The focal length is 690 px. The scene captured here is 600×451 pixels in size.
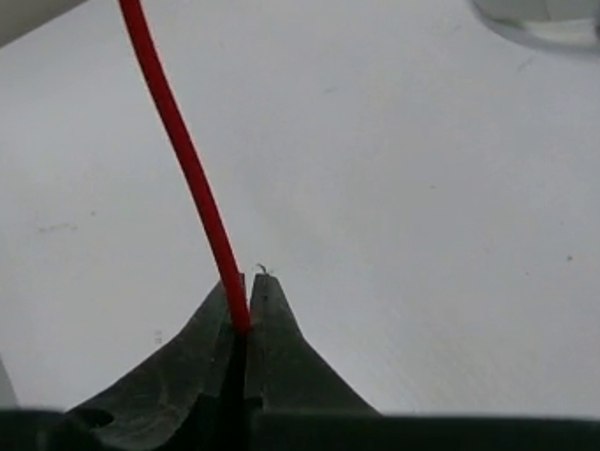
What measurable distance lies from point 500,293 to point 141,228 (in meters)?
0.222

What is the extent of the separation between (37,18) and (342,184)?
430 millimetres

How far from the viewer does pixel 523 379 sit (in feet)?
1.065

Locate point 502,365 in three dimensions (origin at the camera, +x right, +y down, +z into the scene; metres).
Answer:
(0.095, 0.066, 0.330)

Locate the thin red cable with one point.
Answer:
(159, 96)

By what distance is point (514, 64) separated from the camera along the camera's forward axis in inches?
18.20

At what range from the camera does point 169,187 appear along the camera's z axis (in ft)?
1.504

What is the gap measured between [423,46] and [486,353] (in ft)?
0.810

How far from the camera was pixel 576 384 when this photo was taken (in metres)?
0.317

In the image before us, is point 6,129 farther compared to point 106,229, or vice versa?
point 6,129

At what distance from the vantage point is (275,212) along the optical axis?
424 millimetres

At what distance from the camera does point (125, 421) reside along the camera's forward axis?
0.073m

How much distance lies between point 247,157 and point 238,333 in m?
0.358

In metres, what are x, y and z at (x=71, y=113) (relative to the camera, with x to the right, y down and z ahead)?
(-0.181, -0.088, 0.537)

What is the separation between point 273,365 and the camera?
0.095 metres

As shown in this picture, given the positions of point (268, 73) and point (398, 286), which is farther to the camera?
point (268, 73)

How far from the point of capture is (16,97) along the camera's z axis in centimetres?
56.9

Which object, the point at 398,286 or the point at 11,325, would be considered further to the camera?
the point at 11,325
